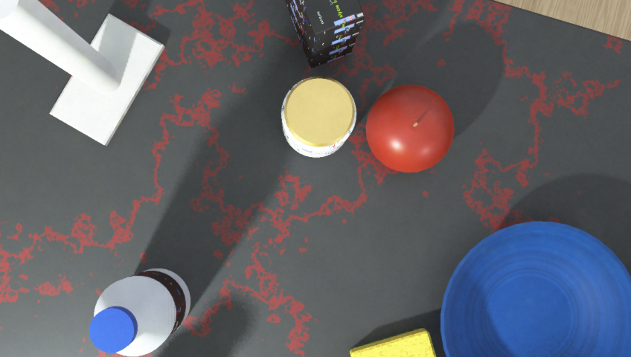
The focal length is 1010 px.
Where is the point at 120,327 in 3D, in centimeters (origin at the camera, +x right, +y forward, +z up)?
(-13.1, 67.8, -10.0)

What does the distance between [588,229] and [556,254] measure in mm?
43

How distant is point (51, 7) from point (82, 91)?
0.086 meters

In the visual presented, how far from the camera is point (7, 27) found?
0.582 metres

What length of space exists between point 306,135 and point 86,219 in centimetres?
23.7

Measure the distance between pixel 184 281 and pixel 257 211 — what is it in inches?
3.57

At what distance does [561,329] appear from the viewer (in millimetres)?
913

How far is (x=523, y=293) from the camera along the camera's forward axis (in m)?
0.913

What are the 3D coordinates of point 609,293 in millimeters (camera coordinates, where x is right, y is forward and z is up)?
(261, 894, -102)

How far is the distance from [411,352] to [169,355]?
0.714 feet

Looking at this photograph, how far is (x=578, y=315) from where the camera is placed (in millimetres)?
913

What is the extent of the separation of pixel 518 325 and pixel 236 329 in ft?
0.836

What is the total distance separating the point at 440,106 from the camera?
861 millimetres

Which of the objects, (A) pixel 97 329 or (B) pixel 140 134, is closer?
(A) pixel 97 329

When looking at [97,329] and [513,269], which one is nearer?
[97,329]

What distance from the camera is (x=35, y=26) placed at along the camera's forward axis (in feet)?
1.995

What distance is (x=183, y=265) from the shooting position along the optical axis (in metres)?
0.911

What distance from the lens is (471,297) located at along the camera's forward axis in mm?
904

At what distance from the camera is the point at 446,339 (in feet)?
2.848

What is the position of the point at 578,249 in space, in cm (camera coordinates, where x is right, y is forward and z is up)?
(23.3, 89.2, -6.3)
